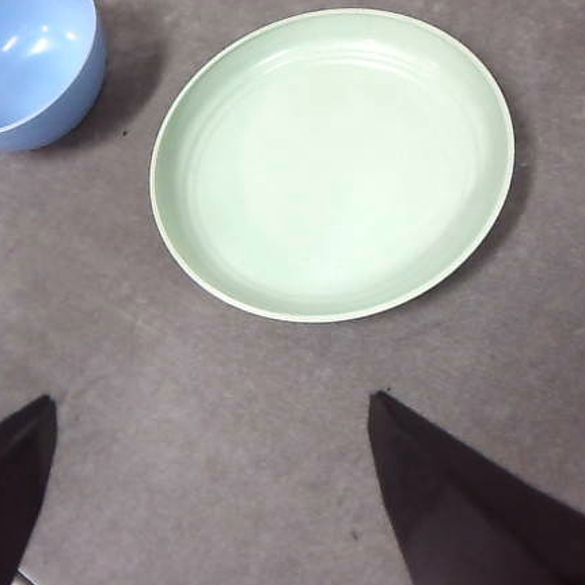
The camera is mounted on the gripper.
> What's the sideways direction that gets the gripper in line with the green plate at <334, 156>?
right
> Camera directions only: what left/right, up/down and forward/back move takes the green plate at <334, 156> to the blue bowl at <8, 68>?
22.3 centimetres to the left, then 8.1 centimetres up, then 8.9 centimetres forward
